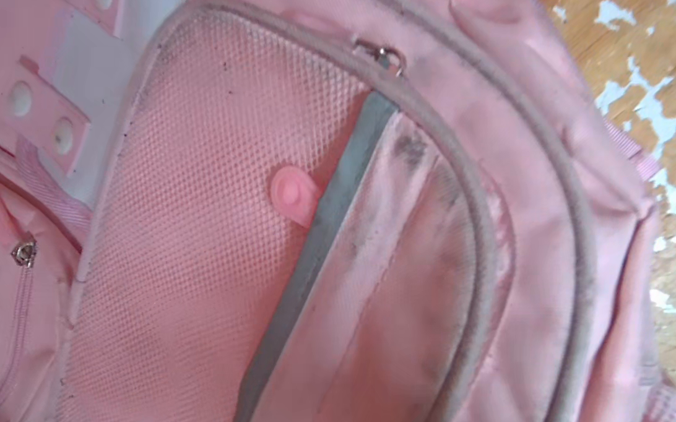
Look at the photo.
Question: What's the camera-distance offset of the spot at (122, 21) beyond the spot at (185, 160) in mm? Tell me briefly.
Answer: The spot at (122, 21) is 25 millimetres farther back.

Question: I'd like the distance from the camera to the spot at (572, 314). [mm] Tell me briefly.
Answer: 110 millimetres or so.

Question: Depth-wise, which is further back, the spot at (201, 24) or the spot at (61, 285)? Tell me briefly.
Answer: The spot at (61, 285) sits farther back.

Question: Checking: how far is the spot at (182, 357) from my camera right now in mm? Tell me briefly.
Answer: About 156 millimetres.

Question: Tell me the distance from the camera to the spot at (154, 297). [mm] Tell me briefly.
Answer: It's about 160 millimetres away.

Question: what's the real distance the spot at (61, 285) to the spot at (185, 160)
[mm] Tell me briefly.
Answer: It's about 104 millimetres.

